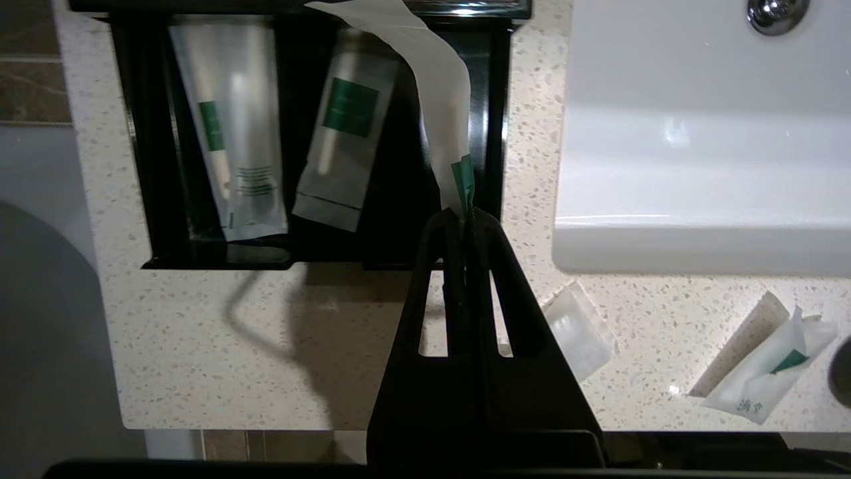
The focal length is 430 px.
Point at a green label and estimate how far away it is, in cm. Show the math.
Position in the image: (353, 100)
Endpoints: (345, 132), (357, 84)
Apparent size = √((357 − 345)² + (132 − 84)²) = 49 px
True size ≈ 2.8 cm
Depth = focal length × true size ÷ apparent size = 430 × 2.8 ÷ 49 = 24.6 cm
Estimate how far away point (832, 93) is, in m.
0.426
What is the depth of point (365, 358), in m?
0.317
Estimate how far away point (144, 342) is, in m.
0.310
